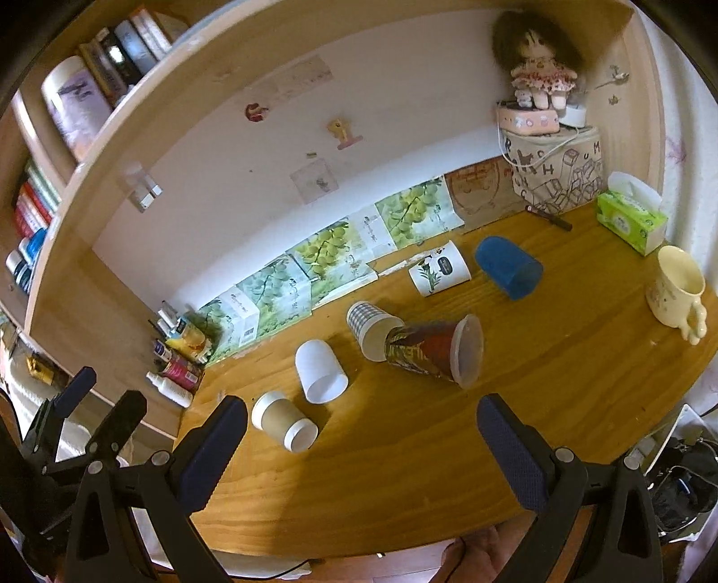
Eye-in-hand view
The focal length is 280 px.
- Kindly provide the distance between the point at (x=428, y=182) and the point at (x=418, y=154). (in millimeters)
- 64 millimeters.
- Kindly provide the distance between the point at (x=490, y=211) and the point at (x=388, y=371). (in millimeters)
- 403 millimeters.
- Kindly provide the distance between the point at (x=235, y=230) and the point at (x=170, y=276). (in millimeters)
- 219 millimeters.
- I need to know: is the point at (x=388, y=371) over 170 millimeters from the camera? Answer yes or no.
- Yes.
